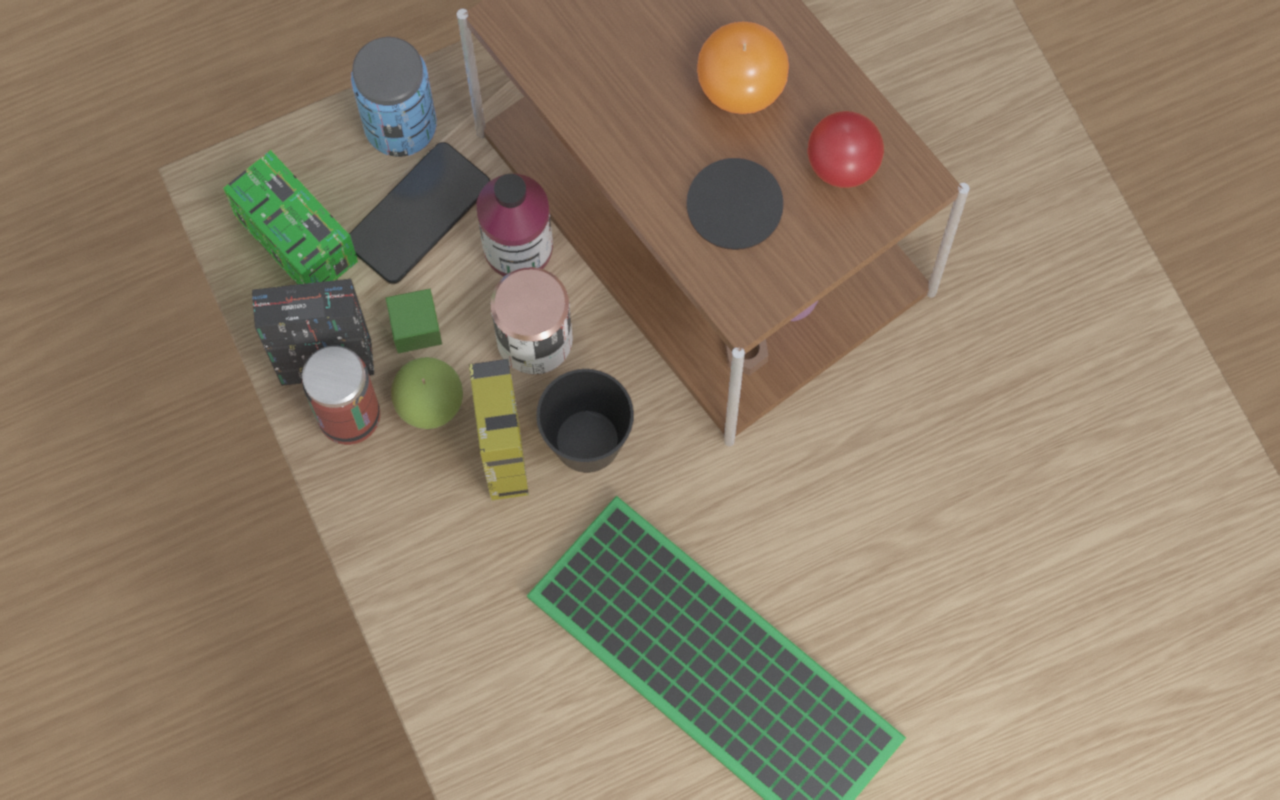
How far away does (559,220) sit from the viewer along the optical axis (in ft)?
8.272

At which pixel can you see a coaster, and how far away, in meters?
[735,203], 2.248 meters

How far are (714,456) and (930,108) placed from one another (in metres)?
0.427

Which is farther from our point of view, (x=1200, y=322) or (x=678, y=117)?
(x=1200, y=322)

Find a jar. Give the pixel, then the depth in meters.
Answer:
(341, 395), 2.347 meters

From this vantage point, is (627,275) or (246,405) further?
(246,405)

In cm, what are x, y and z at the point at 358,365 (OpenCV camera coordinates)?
(-26.0, -3.2, 235.6)

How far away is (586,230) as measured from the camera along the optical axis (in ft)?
8.261

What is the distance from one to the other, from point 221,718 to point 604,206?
3.103ft

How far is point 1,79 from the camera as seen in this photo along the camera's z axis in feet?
11.014

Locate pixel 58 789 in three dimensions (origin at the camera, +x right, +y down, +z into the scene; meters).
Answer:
(-0.702, 0.470, 3.078)

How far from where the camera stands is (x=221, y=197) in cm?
255.0

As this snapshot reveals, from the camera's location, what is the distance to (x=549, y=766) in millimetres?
2379

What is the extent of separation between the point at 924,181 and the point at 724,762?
1.864 feet

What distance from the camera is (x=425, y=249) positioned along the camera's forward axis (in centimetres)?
252.3

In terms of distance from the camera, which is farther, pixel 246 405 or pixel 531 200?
pixel 246 405

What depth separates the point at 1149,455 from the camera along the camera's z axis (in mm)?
2466

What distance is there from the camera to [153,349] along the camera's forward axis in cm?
324.5

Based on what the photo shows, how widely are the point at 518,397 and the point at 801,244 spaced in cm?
38.2
